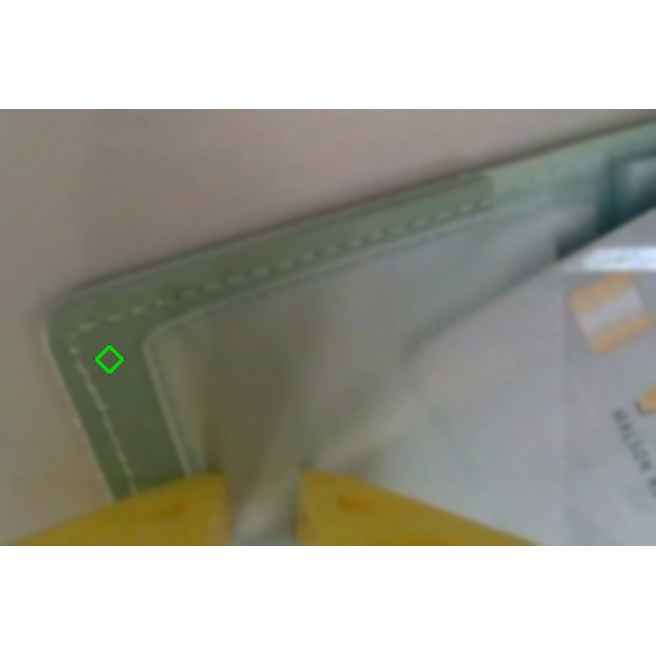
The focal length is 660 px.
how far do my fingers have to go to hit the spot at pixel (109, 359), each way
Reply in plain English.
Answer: In the tool frame, the spot at pixel (109, 359) is offset from the fingertips by 0.019 metres to the left, 0.025 metres up and 0.001 metres back.
